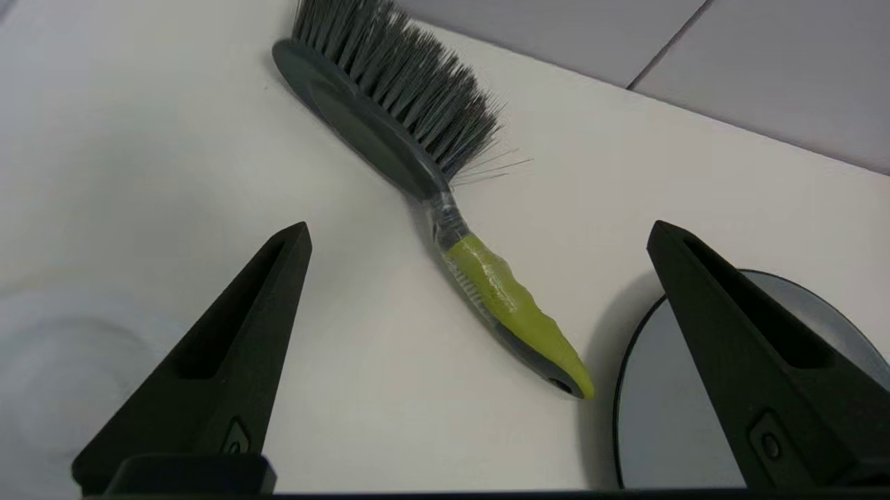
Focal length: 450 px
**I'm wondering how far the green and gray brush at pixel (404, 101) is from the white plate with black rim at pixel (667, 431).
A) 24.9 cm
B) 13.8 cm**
A

